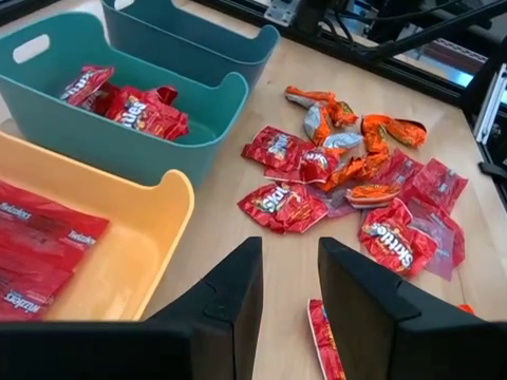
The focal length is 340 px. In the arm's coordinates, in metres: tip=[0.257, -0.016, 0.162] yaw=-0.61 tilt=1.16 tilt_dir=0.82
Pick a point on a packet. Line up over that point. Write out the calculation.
Packet: at (320, 337)
Where the gripper would land: below the image
Offset right in the image ≈ 0.083 m
Offset up in the image ≈ 0.045 m
Image right, in the arm's axes = (cos(yaw), sin(yaw)) = (cos(-0.61), sin(-0.61)) = (0.820, -0.573)
Image up, in the arm's axes = (-sin(yaw), cos(yaw)) = (0.573, 0.820)
Move = offset right · image right + offset up · image up = 0.083 · (0.820, -0.573) + 0.045 · (0.573, 0.820) = (0.094, -0.011) m
Goal = tip + move = (0.257, -0.016) + (0.094, -0.011) = (0.351, -0.027) m
Length of the move = √(0.094² + (-0.011)²) = 0.095 m
Lined up before the move (within 0.02 m)? 0.095 ≥ 0.02, so no
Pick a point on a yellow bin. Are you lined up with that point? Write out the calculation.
Yellow bin: at (162, 226)
Where the gripper would land: below the image
Offset right in the image ≈ -0.052 m
Offset up in the image ≈ 0.106 m
Image right, in the arm's axes = (cos(yaw), sin(yaw)) = (cos(-0.61), sin(-0.61)) = (0.820, -0.573)
Image up, in the arm's axes = (-sin(yaw), cos(yaw)) = (0.573, 0.820)
Move = offset right · image right + offset up · image up = -0.052 · (0.820, -0.573) + 0.106 · (0.573, 0.820) = (0.018, 0.117) m
Goal = tip + move = (0.257, -0.016) + (0.018, 0.117) = (0.275, 0.101) m
Length of the move = √(0.018² + 0.117²) = 0.118 m
Lined up (within 0.02 m)? 0.118 ≥ 0.02, so no
